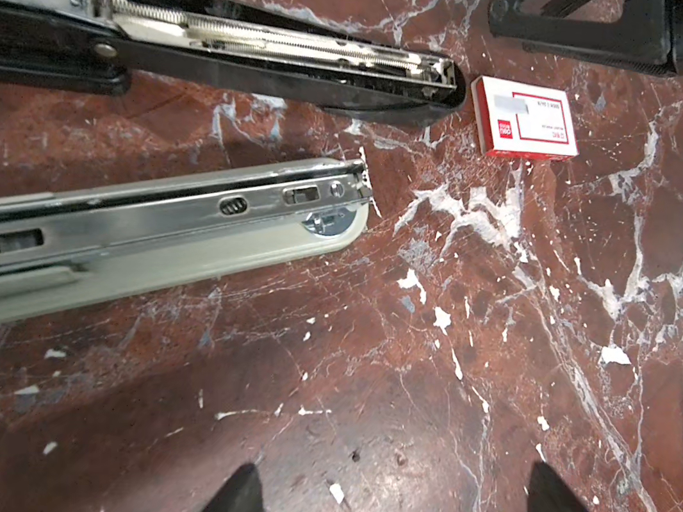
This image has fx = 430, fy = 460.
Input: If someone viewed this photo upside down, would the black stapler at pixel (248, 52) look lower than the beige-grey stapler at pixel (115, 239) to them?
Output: Yes
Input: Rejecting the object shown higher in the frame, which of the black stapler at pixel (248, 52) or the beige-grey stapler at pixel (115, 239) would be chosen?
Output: The beige-grey stapler
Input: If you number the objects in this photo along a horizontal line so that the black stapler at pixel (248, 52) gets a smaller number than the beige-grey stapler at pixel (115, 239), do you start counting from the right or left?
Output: Right
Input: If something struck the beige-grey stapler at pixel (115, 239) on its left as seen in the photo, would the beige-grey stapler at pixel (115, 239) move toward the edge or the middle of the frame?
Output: The middle
